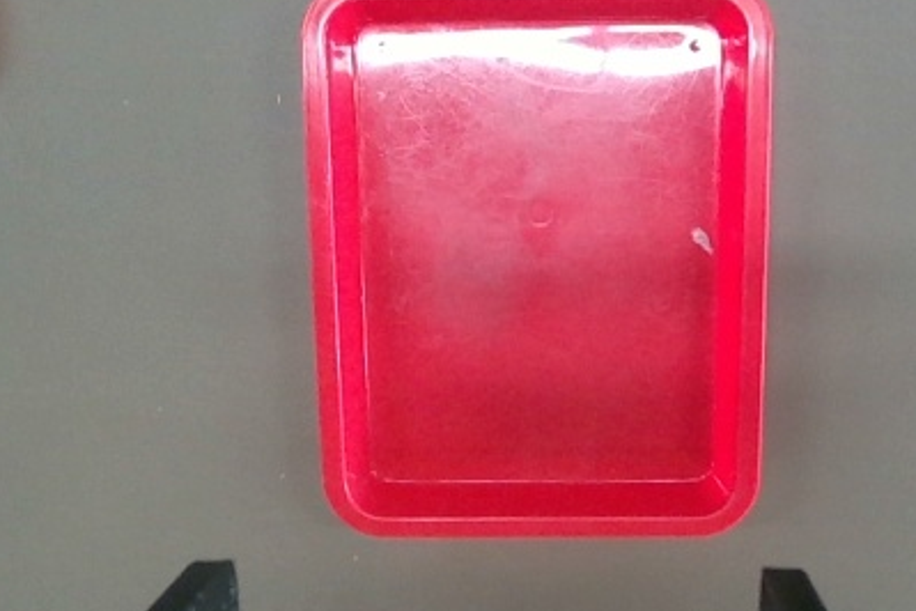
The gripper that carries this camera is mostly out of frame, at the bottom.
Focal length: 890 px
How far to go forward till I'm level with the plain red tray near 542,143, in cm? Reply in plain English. 38.4 centimeters in the pointing direction.
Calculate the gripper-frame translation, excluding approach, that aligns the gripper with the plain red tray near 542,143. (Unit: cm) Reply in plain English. The move is 0.1 centimeters to the right and 8.8 centimeters up.
